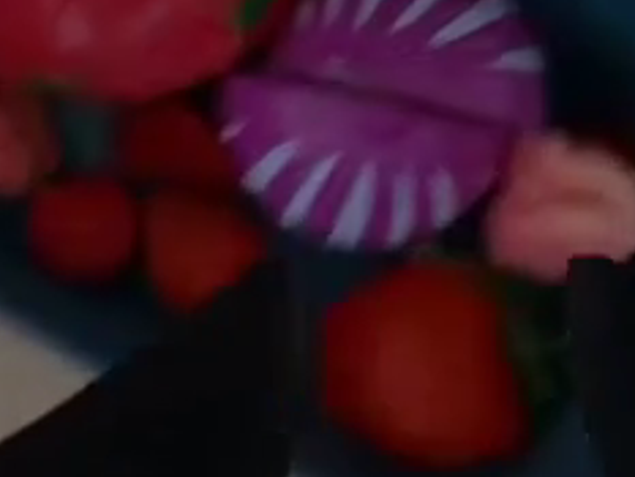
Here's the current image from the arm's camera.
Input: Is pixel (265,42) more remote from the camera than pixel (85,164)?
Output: No
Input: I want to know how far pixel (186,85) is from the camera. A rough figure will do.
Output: 17 centimeters
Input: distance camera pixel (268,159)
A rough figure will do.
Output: 15 centimeters
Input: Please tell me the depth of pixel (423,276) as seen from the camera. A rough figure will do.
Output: 17 centimeters
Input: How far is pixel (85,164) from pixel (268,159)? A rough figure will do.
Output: 5 centimeters
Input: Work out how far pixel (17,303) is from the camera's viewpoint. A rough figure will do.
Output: 16 centimeters
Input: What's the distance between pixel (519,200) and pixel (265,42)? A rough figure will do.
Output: 5 centimeters
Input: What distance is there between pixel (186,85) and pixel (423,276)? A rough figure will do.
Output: 6 centimeters
